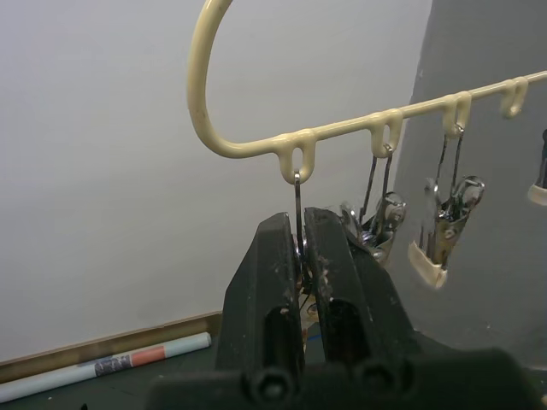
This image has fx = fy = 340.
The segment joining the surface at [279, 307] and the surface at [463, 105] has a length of 5.6 in.
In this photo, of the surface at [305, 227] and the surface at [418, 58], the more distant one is the surface at [418, 58].
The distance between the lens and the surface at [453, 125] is 6.4 in.
